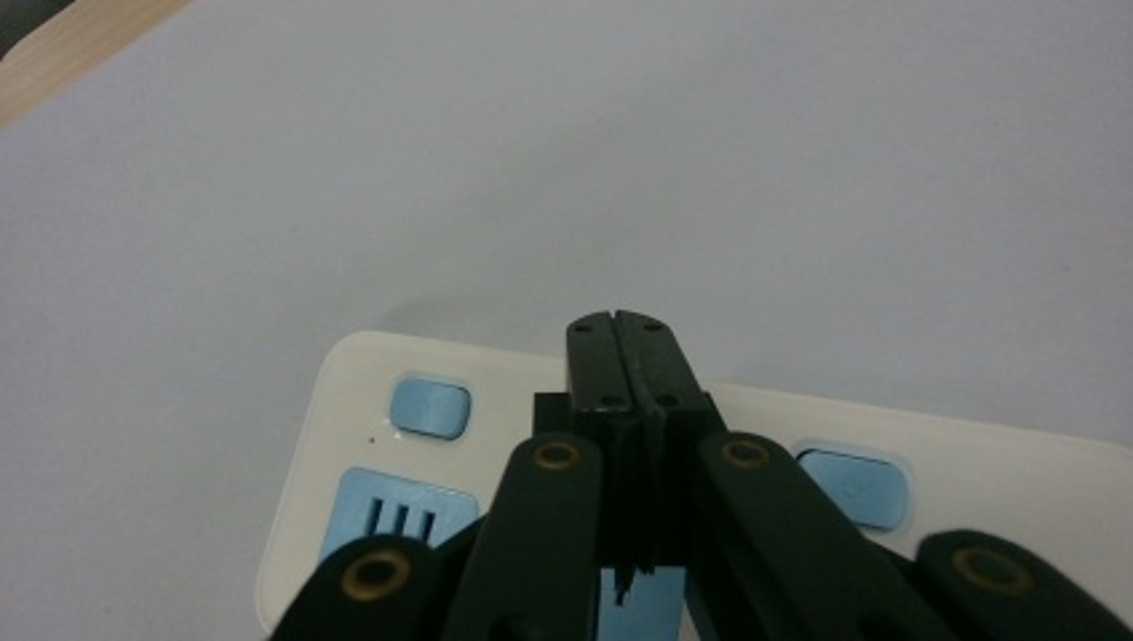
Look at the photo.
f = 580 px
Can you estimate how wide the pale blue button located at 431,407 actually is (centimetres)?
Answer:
1.2 centimetres
